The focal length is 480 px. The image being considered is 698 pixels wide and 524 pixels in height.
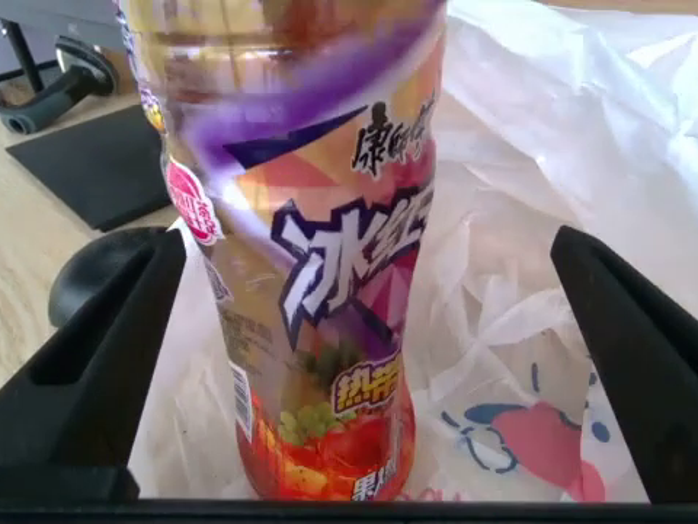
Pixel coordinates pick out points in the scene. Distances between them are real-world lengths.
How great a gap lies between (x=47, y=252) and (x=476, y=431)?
296mm

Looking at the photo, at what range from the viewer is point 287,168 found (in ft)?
0.260

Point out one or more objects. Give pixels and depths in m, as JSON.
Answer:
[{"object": "bottle", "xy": [295, 262], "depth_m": 0.093}, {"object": "bag", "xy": [602, 189], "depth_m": 0.185}]

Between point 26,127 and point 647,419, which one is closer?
point 647,419

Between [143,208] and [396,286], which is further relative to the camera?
[143,208]

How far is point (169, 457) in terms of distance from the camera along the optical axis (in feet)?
0.570

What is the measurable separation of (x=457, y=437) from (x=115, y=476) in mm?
157

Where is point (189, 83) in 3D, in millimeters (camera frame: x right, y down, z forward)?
(-25, -28, 74)

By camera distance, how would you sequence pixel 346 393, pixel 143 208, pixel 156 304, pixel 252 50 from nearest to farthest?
pixel 252 50, pixel 156 304, pixel 346 393, pixel 143 208

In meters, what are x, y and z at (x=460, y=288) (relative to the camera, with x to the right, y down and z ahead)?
(0.060, 0.014, 0.256)

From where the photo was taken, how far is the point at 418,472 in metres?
0.179

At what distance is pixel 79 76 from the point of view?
1.829 ft

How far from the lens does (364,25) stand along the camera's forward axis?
0.232 feet

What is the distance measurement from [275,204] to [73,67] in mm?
621

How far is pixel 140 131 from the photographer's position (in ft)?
1.505

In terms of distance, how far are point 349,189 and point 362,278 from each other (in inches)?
0.92

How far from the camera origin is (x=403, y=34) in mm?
75

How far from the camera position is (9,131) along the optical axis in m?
0.510
